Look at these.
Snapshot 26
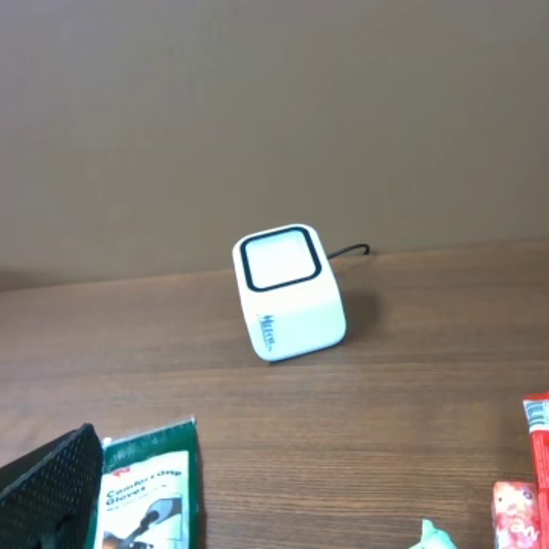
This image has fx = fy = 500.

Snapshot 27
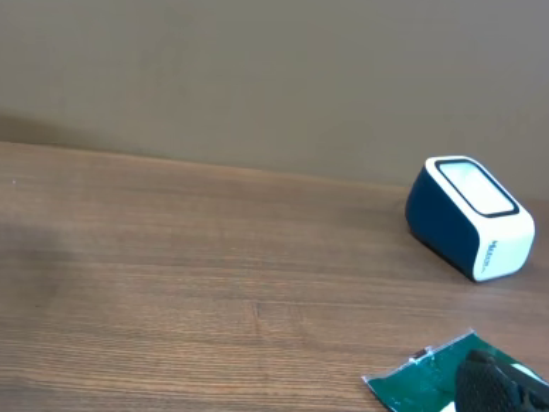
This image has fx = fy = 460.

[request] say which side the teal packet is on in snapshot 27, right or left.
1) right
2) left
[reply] 1)
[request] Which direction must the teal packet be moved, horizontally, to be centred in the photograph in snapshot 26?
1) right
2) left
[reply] 1)
